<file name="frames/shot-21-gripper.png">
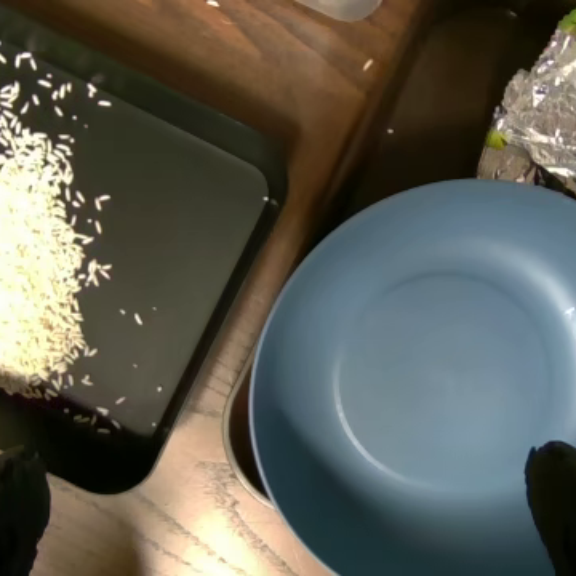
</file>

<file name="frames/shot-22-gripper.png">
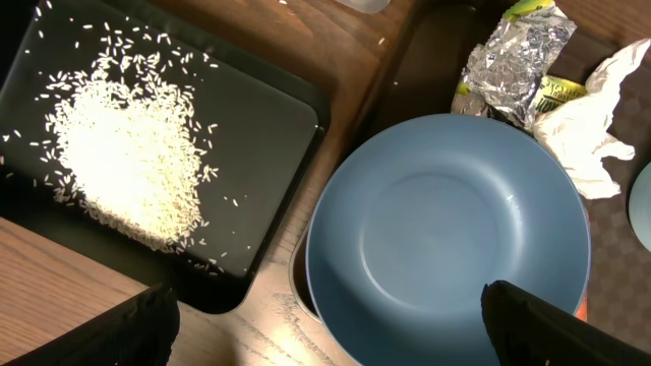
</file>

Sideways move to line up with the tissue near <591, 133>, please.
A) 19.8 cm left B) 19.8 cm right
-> B)
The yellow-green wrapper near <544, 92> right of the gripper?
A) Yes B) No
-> A)
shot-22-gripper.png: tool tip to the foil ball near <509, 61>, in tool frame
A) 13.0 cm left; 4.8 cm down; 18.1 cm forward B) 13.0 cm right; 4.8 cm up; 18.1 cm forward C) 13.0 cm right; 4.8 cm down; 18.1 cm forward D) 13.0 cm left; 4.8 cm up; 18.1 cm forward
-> B)
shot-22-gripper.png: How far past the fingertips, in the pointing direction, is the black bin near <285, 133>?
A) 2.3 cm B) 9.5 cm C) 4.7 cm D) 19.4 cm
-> D)
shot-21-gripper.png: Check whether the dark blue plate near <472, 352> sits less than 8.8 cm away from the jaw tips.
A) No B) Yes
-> A)
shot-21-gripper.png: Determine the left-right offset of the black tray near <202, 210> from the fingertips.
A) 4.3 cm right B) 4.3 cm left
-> B)
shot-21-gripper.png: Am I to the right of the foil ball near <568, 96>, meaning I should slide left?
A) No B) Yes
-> A)
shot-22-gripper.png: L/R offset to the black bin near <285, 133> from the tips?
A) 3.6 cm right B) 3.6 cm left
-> B)
